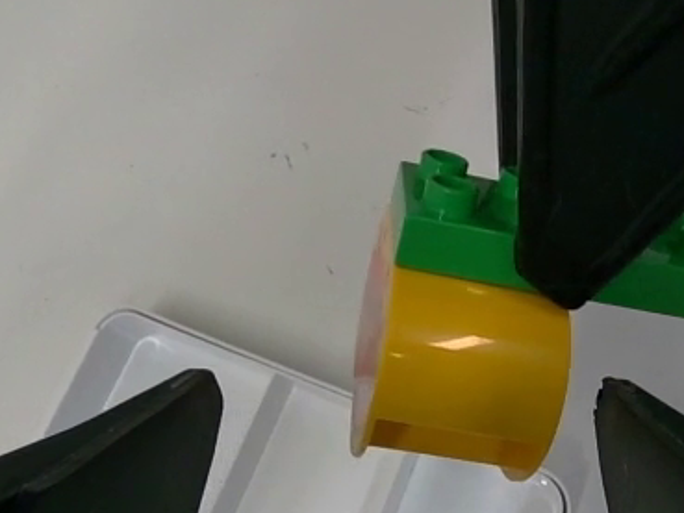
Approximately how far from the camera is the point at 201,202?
47.6 cm

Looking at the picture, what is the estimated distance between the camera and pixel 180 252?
46.5cm

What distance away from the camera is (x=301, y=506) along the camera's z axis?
0.384 m

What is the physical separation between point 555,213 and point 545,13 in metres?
0.030

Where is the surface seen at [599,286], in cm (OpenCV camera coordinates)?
(4.3, 0.5, 11.7)

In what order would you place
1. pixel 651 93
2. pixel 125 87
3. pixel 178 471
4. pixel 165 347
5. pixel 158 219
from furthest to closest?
pixel 125 87 → pixel 158 219 → pixel 165 347 → pixel 178 471 → pixel 651 93

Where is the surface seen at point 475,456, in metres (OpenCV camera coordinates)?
(0.024, 0.037, 0.129)

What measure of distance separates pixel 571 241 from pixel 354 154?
1.163ft

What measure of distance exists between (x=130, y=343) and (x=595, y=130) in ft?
1.229

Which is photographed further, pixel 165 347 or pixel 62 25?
pixel 62 25

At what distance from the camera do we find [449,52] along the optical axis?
18.72 inches

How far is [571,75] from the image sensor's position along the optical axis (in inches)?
4.13

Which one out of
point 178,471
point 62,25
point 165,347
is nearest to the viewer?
point 178,471

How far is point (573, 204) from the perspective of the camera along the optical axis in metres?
0.112

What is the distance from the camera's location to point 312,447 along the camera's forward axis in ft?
1.295

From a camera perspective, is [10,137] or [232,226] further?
[10,137]

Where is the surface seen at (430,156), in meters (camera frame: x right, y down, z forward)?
(0.018, -0.020, 0.144)

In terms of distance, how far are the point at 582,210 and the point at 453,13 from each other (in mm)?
406

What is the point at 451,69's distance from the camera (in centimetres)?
47.1

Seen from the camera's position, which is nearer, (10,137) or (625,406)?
(625,406)

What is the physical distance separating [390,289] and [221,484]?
309mm

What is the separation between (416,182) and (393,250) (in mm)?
19

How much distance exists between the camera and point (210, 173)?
1.586ft
